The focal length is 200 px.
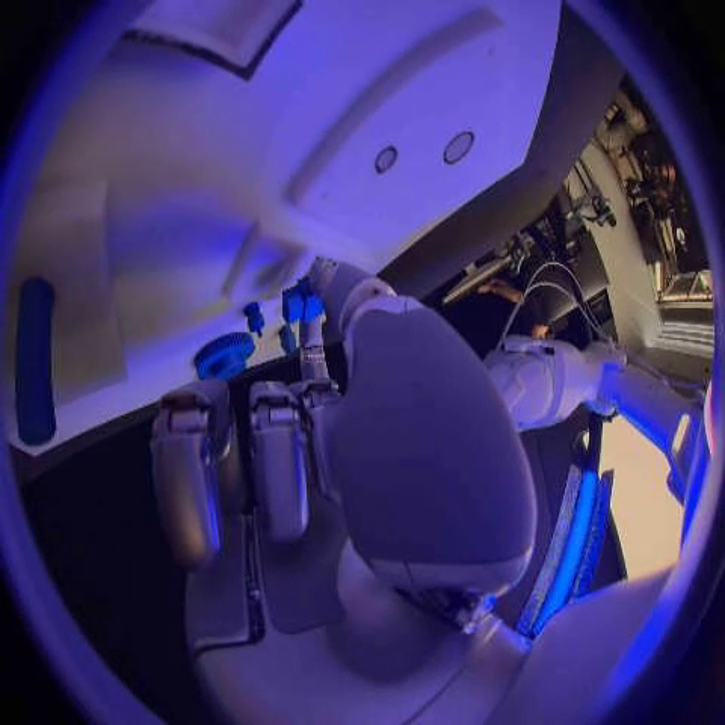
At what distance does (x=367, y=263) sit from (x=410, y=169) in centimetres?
9.7

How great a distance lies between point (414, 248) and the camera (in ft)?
0.72

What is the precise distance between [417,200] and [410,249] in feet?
0.31

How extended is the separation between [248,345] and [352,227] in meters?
0.13

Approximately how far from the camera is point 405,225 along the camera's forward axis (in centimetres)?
15.5

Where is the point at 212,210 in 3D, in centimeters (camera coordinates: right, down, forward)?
(-6.0, -5.0, 6.3)

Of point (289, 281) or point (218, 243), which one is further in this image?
point (289, 281)

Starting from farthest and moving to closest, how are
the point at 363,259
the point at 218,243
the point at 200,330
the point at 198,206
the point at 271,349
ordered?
the point at 271,349 → the point at 363,259 → the point at 200,330 → the point at 218,243 → the point at 198,206

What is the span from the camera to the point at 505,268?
1254mm

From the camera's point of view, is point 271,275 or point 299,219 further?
point 271,275

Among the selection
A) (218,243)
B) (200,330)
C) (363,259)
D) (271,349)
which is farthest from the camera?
(271,349)

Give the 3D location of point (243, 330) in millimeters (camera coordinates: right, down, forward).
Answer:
(-106, -24, 173)

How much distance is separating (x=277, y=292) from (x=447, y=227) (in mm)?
197

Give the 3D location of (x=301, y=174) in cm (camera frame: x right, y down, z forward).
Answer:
(-2.5, -6.7, 7.4)

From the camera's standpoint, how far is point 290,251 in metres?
0.12

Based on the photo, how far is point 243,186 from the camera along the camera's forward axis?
64 mm

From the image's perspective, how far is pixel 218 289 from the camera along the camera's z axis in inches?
4.18

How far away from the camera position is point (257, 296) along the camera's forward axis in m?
0.14

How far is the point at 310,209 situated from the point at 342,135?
0.04 m

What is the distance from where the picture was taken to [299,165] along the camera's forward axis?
0.07 metres

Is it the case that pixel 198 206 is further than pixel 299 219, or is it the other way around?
pixel 299 219

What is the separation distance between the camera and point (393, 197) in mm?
112

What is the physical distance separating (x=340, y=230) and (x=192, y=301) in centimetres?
10.0
